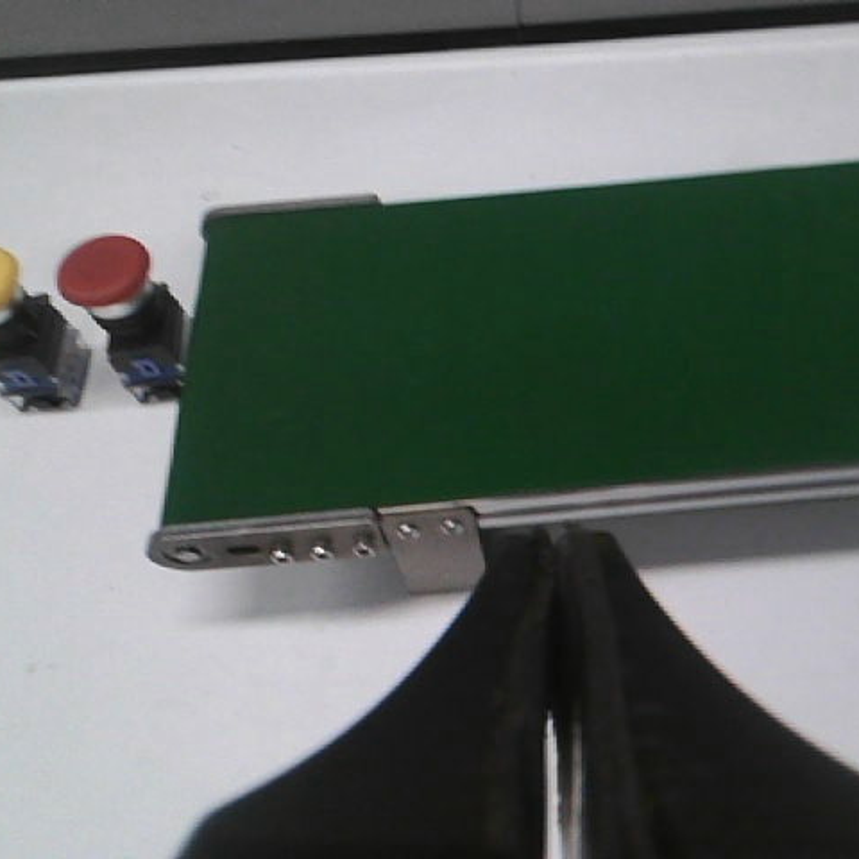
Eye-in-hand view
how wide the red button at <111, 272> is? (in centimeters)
A grasp on the red button at <111, 272> requires a jaw opening of about 3.8 centimeters.
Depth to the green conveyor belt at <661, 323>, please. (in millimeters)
Measured from the camera, the green conveyor belt at <661, 323> is 353 millimeters away.
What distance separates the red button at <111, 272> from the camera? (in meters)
Looking through the camera, the red button at <111, 272> is about 0.371 meters away.
